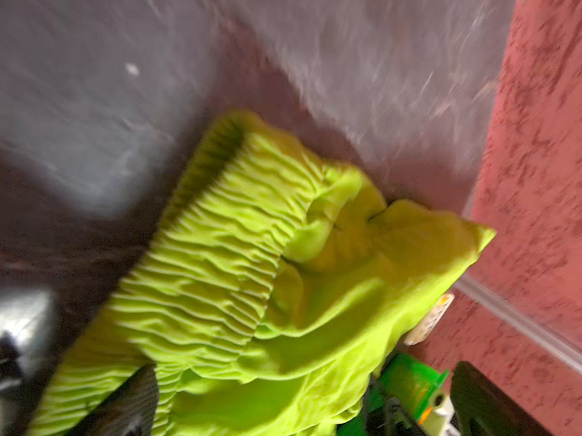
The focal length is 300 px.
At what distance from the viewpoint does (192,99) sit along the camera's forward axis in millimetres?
85

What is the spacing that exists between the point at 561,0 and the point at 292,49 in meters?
0.25

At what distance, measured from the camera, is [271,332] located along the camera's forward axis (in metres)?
0.13

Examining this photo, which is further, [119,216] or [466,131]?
[466,131]

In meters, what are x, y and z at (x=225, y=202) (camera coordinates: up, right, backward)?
(0.005, -0.020, -0.093)

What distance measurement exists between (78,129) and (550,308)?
32.11 inches

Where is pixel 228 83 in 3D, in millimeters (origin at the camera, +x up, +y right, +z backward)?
(38, -19, -90)

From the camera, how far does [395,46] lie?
0.13 metres

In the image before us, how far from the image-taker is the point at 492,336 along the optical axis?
77.5 cm

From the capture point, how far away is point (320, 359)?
0.14 m

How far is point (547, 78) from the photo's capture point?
0.26 meters

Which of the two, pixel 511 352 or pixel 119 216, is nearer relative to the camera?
pixel 119 216

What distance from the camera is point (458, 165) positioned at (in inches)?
11.49

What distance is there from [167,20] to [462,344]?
3.129 ft

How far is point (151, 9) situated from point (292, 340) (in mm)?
124

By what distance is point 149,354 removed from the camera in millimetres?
96

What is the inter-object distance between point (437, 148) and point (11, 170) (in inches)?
9.63

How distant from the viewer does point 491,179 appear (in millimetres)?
418

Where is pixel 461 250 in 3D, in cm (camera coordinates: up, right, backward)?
(-1.9, 10.6, -18.0)

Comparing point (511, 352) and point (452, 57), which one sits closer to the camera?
point (452, 57)

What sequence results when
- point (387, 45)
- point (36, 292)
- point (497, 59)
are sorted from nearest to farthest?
1. point (36, 292)
2. point (387, 45)
3. point (497, 59)

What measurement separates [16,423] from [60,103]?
0.10 metres

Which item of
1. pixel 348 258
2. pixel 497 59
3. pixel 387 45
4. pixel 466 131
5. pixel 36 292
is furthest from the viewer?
pixel 466 131
